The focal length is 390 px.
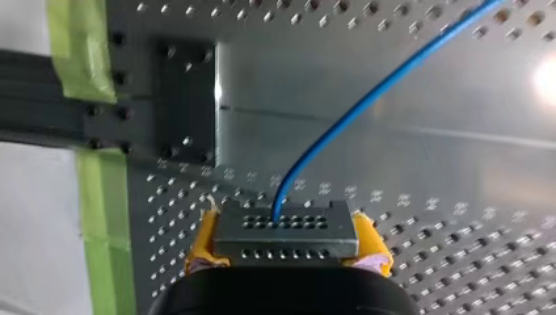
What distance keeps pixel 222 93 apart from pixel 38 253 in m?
0.266

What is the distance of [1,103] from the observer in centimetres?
35.9

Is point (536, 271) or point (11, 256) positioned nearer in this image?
point (536, 271)

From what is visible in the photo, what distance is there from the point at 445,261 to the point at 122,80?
0.963 ft

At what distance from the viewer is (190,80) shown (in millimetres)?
305

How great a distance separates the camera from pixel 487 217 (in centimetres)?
28.9

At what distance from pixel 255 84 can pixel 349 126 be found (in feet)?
0.255

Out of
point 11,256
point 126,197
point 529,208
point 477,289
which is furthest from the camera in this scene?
point 11,256

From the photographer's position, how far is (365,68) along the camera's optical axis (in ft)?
0.910

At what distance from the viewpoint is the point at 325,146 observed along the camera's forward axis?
11.86 inches

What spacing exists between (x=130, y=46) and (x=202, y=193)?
0.130 m

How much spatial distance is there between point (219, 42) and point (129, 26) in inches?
2.93

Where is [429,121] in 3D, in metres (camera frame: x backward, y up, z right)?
(-0.278, 0.033, 0.105)

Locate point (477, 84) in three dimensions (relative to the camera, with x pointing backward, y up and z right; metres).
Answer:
(-0.264, 0.056, 0.132)

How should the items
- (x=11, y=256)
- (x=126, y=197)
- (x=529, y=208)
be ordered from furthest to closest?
(x=11, y=256) → (x=126, y=197) → (x=529, y=208)

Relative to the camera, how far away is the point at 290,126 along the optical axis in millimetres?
302

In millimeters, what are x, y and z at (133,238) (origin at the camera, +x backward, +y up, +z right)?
(-369, -65, -137)

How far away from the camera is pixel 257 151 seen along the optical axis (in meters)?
0.315

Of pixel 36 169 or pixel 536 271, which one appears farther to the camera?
pixel 36 169

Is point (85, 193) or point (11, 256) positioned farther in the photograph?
point (11, 256)

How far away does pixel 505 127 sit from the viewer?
0.881 feet

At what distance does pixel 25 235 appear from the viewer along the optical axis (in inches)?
15.77

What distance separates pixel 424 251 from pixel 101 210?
0.935ft
